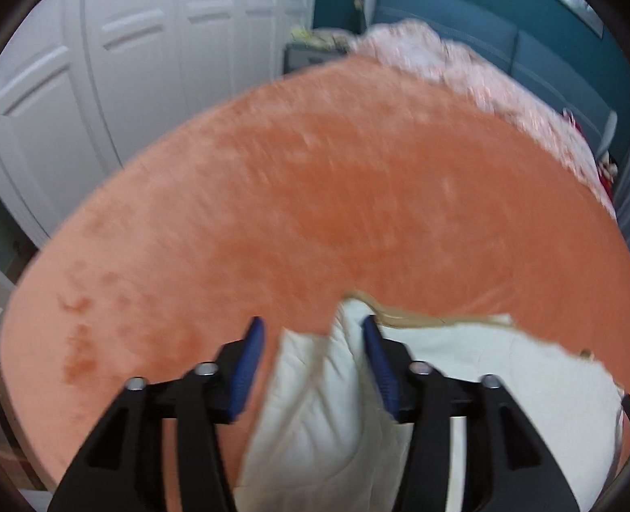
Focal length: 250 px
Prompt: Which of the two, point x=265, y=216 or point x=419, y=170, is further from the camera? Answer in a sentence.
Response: Point x=419, y=170 is deeper.

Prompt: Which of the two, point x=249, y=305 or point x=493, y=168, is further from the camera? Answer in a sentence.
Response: Point x=493, y=168 is deeper.

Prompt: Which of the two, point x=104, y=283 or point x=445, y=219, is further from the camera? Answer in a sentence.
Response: Point x=445, y=219 is deeper.

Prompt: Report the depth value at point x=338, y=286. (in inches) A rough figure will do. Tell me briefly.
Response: Looks like 8 inches.

